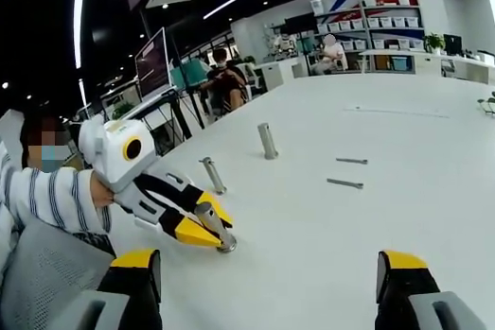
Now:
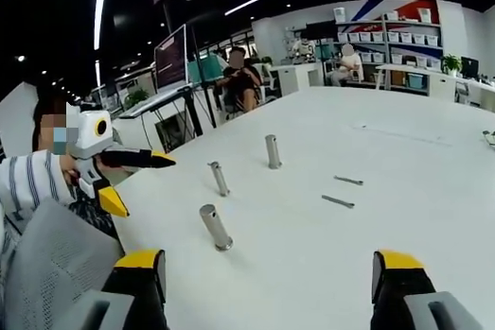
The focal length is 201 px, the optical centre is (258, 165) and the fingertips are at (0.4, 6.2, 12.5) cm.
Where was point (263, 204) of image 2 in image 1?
[263, 197]
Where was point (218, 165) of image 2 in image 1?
[210, 161]
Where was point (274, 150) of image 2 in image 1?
[268, 140]
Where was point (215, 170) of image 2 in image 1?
[208, 166]
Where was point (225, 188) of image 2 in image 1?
[221, 185]
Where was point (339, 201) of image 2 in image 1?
[346, 182]
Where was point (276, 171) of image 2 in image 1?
[274, 161]
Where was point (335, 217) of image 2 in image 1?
[341, 202]
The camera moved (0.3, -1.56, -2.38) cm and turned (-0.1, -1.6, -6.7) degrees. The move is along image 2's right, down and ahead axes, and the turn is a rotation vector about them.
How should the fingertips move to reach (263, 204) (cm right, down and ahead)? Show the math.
Match in image 1: (263, 197)
Lens distortion: small
Corrected for the turn = (263, 197) rotated by (0.1, 1.6, 6.7) degrees = (265, 197)
Shift in y = 197 - 204 = -7 px, too small to triangulate
Depth ≈ 30.6 cm
Right of the camera = (x - centre x) * depth / focal length = (263 - 258) * 30.6 / 201 = 0.8 cm
Down from the camera = (y - centre y) * depth / focal length = (204 - 165) * 30.6 / 201 = 5.9 cm
Offset = (right, down, depth) - fingertips = (0.8, 5.9, 30.6) - (0.4, 6.2, 12.5) = (0.4, -0.3, 18.1) cm
If I closed now, would that point be between the fingertips? no
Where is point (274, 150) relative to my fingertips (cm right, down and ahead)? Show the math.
Match in image 1: (268, 140)
Lens distortion: small
Corrected for the turn = (268, 140) rotated by (0.1, 1.6, 6.7) degrees = (277, 141)
Shift in y = 141 - 150 = -9 px, too small to triangulate
Depth ≈ 37.5 cm
Right of the camera ≈ 2.8 cm
Down from the camera ≈ -2.8 cm
Offset = (right, down, depth) - fingertips = (2.8, -2.8, 37.5) - (0.4, 6.2, 12.5) = (2.4, -9.0, 25.0) cm
If I closed now, would that point be between the fingertips? no
